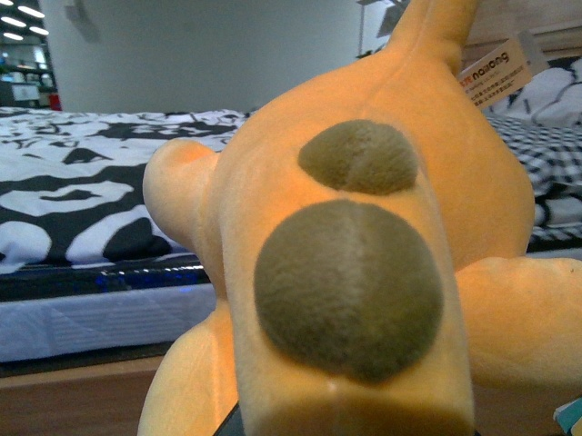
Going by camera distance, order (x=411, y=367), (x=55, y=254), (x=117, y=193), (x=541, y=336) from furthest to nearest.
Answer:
(x=117, y=193), (x=55, y=254), (x=541, y=336), (x=411, y=367)

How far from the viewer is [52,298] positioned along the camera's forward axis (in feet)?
0.892

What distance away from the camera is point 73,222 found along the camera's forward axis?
1.066 ft

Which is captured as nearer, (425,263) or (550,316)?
(425,263)

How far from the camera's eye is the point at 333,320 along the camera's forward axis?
0.165 ft

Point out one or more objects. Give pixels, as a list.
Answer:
- wooden floor (83, 400)
- paper tag (496, 74)

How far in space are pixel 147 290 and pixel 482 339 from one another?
0.795ft

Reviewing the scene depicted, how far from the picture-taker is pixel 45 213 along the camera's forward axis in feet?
1.115

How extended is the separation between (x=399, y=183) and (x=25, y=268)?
0.321 m

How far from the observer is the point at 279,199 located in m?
0.063

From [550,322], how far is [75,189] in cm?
44.7

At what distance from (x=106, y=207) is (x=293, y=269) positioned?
351 millimetres

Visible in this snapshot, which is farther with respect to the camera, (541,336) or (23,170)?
(23,170)

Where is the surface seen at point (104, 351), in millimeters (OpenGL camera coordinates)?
(-147, -102, -283)

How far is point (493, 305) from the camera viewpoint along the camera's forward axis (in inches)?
3.74

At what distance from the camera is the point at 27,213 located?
34.2cm

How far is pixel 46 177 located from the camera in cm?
45.2

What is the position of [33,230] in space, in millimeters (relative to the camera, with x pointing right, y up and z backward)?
(-225, -7, -313)
